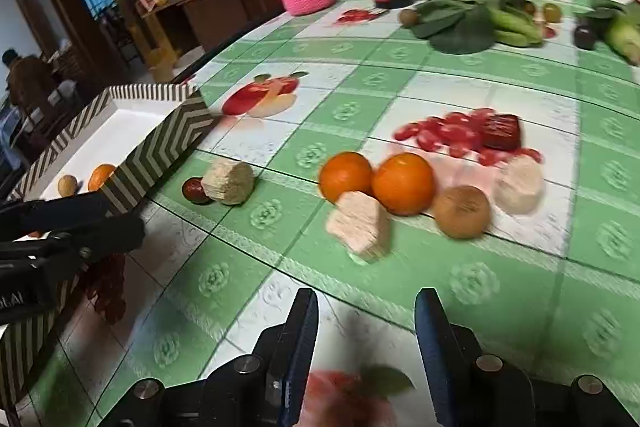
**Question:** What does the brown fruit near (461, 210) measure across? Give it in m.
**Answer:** 0.027 meters.

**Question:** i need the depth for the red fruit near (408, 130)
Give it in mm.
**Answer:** 224 millimeters.

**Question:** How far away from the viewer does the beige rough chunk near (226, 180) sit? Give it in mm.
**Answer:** 196 millimeters.

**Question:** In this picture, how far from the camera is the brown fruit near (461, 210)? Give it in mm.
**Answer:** 150 millimeters.

